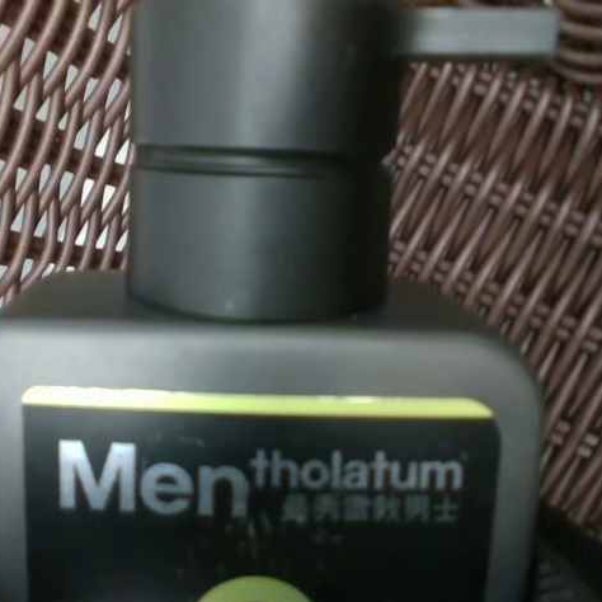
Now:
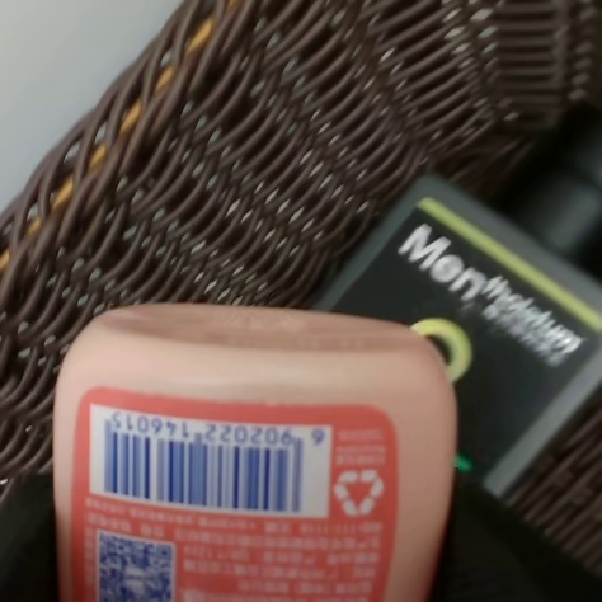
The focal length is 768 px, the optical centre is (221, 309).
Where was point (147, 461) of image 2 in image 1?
out of view
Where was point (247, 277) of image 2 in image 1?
hidden
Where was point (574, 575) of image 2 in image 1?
on the gripper
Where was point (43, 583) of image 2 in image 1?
on the gripper
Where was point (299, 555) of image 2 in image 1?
out of view
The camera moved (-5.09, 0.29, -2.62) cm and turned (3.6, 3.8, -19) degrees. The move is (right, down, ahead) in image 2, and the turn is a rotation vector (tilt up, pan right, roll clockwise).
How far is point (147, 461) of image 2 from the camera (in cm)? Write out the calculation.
In image 1: out of view, so can't triangulate
Estimated depth ~ 9.4 cm
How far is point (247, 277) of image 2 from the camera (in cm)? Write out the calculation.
In image 1: hidden, so can't triangulate
Estimated depth ~ 21.5 cm
